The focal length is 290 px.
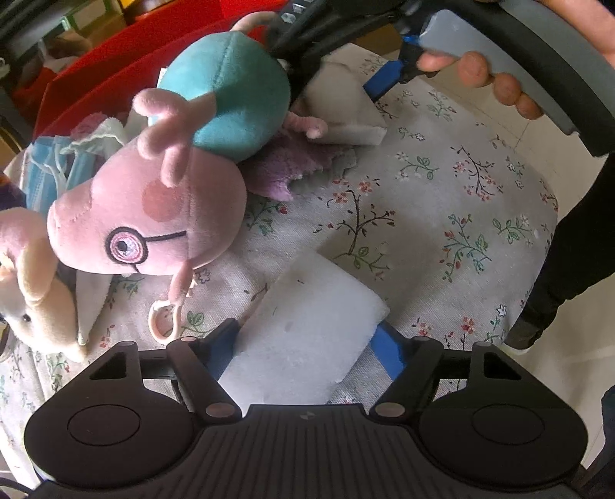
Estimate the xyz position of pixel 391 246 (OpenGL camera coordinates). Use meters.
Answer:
(0.065, 0.010, -0.213)

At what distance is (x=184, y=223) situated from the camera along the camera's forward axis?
140 mm

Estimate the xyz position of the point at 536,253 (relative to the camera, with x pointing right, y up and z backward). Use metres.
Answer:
(0.233, 0.006, -0.223)

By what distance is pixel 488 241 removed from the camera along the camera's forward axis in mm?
221

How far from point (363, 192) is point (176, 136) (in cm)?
15.5

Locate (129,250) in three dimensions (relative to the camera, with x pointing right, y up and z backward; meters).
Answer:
(-0.098, 0.005, -0.136)

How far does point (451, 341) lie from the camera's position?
19.7cm

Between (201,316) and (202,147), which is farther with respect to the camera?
(201,316)

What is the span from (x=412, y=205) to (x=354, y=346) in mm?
140

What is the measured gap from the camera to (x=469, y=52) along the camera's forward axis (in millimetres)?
109

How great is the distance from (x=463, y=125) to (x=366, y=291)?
23.3cm

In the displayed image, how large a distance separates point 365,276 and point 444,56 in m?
0.161

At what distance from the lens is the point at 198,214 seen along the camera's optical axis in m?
0.143

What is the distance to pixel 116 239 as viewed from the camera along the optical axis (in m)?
0.131

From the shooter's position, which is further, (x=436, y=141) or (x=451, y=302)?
(x=436, y=141)

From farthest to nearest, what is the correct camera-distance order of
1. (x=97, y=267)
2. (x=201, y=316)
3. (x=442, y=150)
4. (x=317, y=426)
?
(x=442, y=150) → (x=201, y=316) → (x=97, y=267) → (x=317, y=426)

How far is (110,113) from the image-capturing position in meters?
0.190

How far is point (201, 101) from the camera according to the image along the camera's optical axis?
0.363 ft

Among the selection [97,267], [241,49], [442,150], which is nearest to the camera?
[241,49]

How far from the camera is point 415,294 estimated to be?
20.6 centimetres

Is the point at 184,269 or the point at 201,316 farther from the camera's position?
the point at 201,316

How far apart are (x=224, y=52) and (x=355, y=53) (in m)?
0.192

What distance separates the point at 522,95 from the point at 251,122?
0.537 feet
